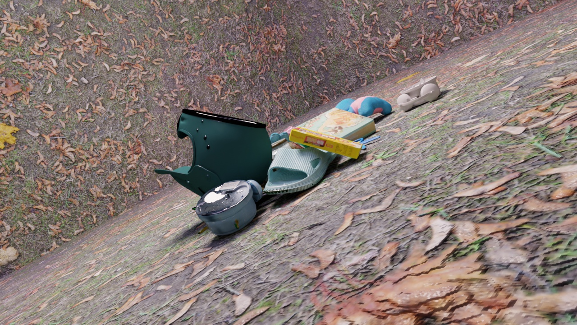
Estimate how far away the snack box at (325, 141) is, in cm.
89.9
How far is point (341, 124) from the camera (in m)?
1.13
